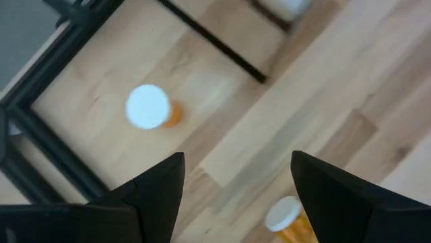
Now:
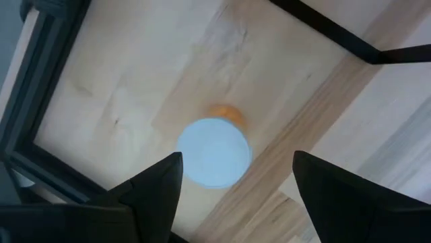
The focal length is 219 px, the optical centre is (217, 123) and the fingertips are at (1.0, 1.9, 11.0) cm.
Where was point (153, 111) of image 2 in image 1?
[123, 95]
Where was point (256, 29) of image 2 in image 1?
[198, 56]
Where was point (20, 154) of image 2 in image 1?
[19, 109]
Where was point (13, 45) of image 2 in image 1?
[45, 40]
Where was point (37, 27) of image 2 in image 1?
[65, 30]
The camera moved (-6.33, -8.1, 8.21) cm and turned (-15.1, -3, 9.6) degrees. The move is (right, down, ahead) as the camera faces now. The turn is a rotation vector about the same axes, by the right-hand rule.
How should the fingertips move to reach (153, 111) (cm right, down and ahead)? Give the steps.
In image 1: (123, 95)
Lens distortion: small
Corrected for the turn = (123, 95) rotated by (15.1, 3, -9.6) degrees = (123, 51)
Parallax in y = 51 - 111 = -60 px
Pixels from centre = 51 - 123 = -72 px
Depth = (focal length * move down - pixels from centre * move ahead) / parallax = (219 * (-8.1) - (-72) * 8.21) / (-60) = (-1773.9 - (-591.12)) / (-60) = -1182.78 / (-60) = 19.7 cm
Right of the camera = (x - centre x) * depth / focal length = (153 - 217) * 19.7 / 219 = -5.8 cm
Down from the camera = (y - centre y) * depth / focal length = (111 - 123) * 19.7 / 219 = -1.1 cm
From the fingertips = (right, down, depth) - fingertips = (-5.8, -1.1, 19.7) - (1.0, 1.9, 11.0) = (-6.8, -3.0, 8.7) cm
Would closing now pinch that exact spot? no
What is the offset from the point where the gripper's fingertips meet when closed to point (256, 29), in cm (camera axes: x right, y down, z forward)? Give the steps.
In image 1: (198, 56)
Lens distortion: small
Corrected for the turn = (198, 56) rotated by (15.1, 3, -9.6) degrees = (190, -10)
Parallax in x = 190 - 256 = -66 px
Pixels from centre = 190 - 217 = -27 px
Depth = (focal length * move right - pixels from centre * move ahead) / parallax = (219 * (-6.33) - (-27) * 8.21) / (-66) = (-1386.27 - (-221.67)) / (-66) = -1164.6 / (-66) = 17.6 cm
Right of the camera = (x - centre x) * depth / focal length = (256 - 217) * 17.6 / 219 = 3.1 cm
Down from the camera = (y - centre y) * depth / focal length = (29 - 123) * 17.6 / 219 = -7.6 cm
From the fingertips = (right, down, depth) - fingertips = (3.1, -7.6, 17.6) - (1.0, 1.9, 11.0) = (2.1, -9.5, 6.6) cm
Would closing now pinch that exact spot? no
